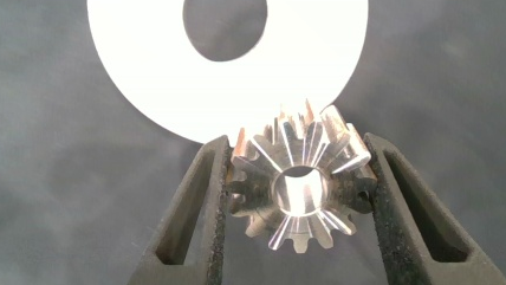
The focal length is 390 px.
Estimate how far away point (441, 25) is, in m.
0.203
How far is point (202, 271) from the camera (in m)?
0.075
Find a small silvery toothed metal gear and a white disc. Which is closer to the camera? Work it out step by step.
Small silvery toothed metal gear: pixel (303, 181), depth ≈ 11.4 cm
White disc: pixel (202, 97), depth ≈ 20.9 cm
Compare the depths: 11.4 < 20.9
Closer: small silvery toothed metal gear
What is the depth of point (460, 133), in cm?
21.7
